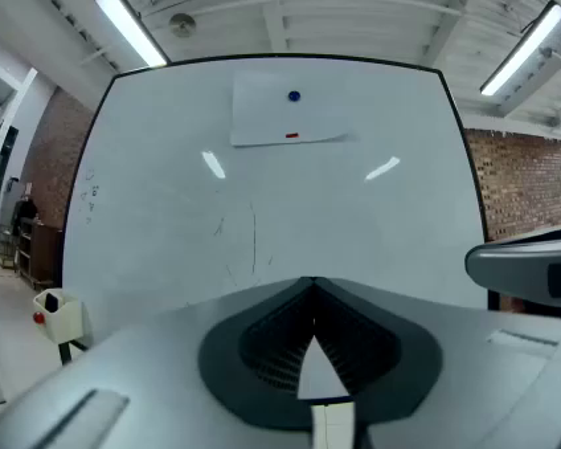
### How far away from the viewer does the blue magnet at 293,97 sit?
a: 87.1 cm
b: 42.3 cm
b

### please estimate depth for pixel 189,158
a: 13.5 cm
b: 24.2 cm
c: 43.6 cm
c

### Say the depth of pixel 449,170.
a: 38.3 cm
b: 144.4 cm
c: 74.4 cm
a

